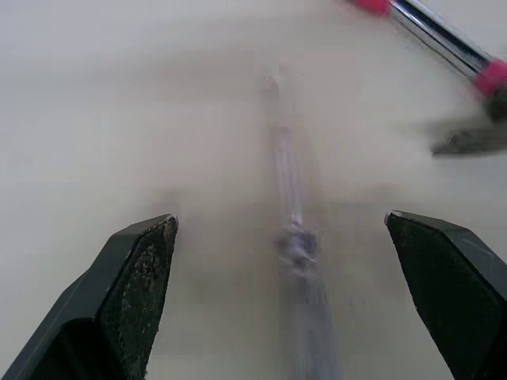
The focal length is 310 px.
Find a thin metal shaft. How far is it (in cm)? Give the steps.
Pixel: (410, 13)
Endpoints: (429, 46), (445, 25)
Size in pixels = sqrt((445 - 429)^2 + (46 - 25)^2) = 26 px
Physical size: about 1.1 cm
Distance = focal length * physical size / size in pixels = 310 * 1.1 / 26 = 13.1 cm
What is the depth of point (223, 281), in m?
0.097
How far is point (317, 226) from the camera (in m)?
0.103
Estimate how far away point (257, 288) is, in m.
0.097
